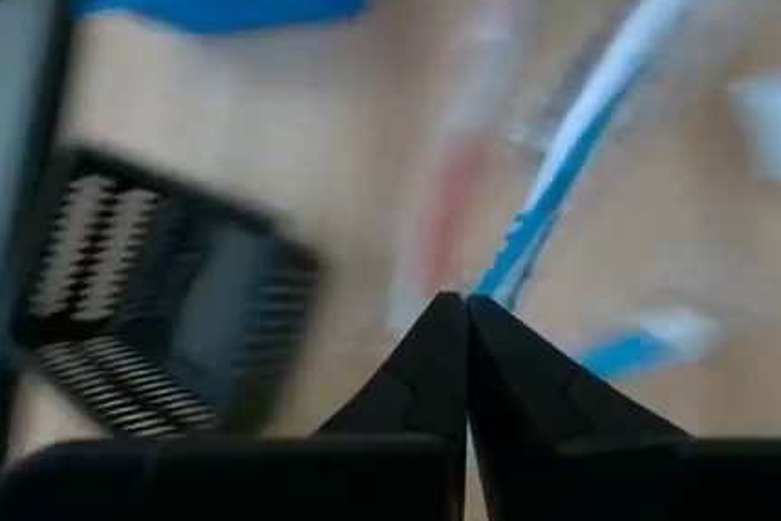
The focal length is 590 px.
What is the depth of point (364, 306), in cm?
25.7
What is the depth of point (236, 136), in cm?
31.8
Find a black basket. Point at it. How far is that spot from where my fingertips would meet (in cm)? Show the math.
Where the fingertips would meet: at (466, 326), depth ≈ 11.0 cm
Black basket: at (160, 326), depth ≈ 31.3 cm
Ahead = object depth − fingertip depth = 31.3 − 11.0 = 20.3 cm
Right of the fingertips ≈ -14.3 cm
Down from the fingertips ≈ 3.6 cm
Straight-line distance = √(ahead² + right² + down²) = √(20.3² + (-14.3)² + 3.6²) = 25.1 cm
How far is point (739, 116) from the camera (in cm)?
20.2
